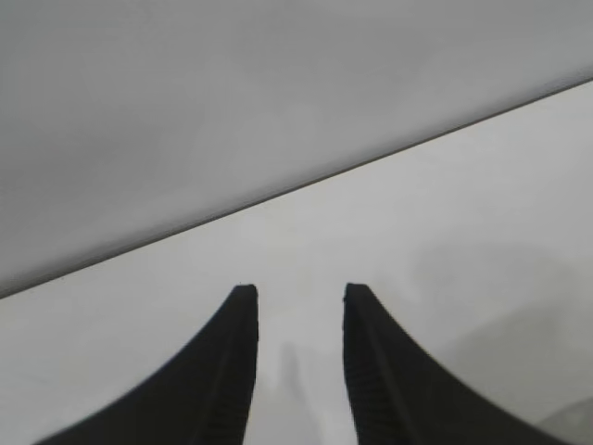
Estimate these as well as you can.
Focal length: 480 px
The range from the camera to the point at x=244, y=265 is 11.2 inches.
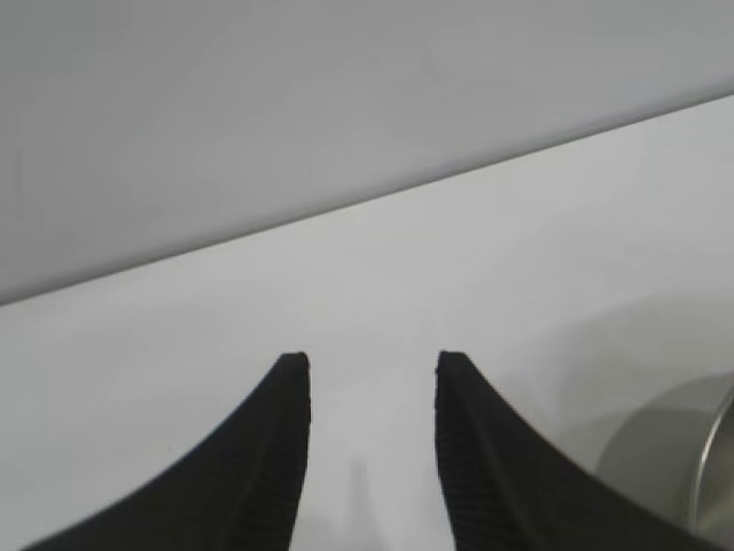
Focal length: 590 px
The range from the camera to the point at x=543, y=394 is 12.5 inches.
